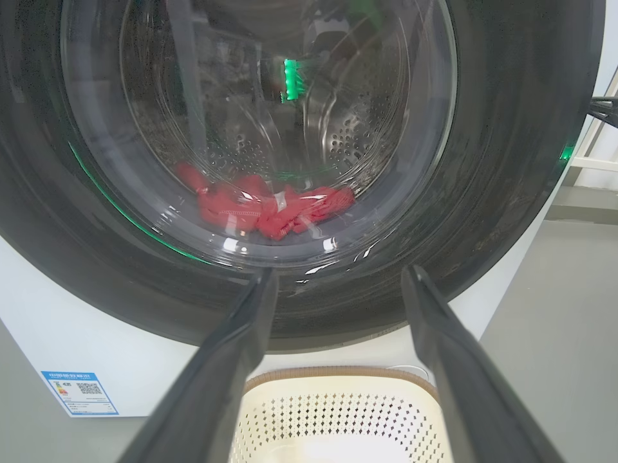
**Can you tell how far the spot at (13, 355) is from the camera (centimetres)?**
Maybe 59 centimetres.

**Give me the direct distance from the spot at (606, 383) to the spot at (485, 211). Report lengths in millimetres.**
It comes to 663 millimetres.

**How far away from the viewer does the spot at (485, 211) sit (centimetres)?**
It's about 27 centimetres away.

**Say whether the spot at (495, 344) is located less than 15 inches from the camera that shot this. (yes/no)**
no

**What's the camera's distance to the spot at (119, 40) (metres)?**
I'd estimate 0.28 metres.

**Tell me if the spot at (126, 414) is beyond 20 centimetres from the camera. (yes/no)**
yes

